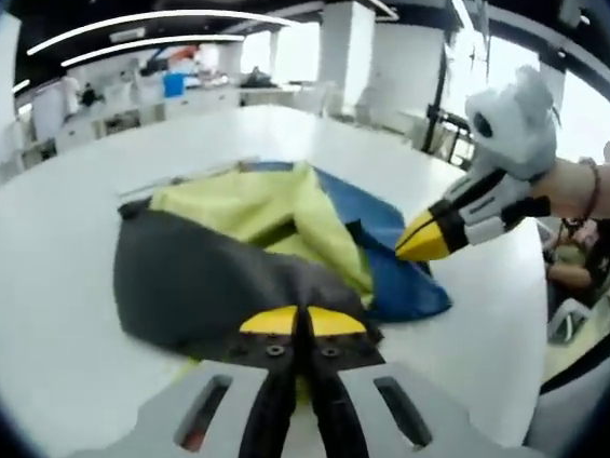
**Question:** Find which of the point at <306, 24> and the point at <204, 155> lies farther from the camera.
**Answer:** the point at <306, 24>

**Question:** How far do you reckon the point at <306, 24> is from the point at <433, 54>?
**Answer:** 2.99 m

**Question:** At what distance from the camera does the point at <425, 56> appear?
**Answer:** 2.97 m

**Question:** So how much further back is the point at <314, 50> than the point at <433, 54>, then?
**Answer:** 0.97 m

